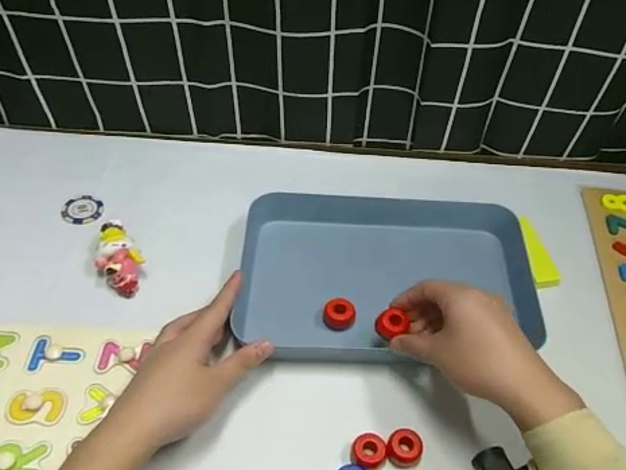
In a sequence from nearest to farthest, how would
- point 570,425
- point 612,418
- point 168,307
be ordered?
point 570,425
point 612,418
point 168,307

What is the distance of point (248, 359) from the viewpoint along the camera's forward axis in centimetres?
50.9

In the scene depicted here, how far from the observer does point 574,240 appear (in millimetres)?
653

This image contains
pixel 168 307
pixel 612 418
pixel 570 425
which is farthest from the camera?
pixel 168 307

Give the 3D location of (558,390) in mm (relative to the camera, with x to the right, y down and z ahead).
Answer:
(164, 115, 424)

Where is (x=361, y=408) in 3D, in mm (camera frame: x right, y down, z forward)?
(40, 157, 535)

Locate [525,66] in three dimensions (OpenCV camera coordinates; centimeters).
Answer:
(21.9, -19.3, 63.3)

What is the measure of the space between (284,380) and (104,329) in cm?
16.1

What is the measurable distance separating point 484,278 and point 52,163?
0.470 metres

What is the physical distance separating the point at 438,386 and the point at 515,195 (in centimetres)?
26.9

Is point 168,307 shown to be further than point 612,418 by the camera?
Yes

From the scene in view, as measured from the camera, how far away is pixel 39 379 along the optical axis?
538mm

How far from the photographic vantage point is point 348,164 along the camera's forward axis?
73.5 cm

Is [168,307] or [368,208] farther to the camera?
[368,208]

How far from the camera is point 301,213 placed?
2.174 ft

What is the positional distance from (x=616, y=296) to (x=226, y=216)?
15.70 inches

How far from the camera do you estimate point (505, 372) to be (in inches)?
16.94

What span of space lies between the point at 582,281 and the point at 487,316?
0.704ft

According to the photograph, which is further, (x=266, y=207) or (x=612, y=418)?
(x=266, y=207)

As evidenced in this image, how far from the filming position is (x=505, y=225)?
2.143 ft

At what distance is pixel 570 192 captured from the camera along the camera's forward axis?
0.700m

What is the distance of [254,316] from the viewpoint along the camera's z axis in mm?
588

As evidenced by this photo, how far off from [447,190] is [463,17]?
208 mm
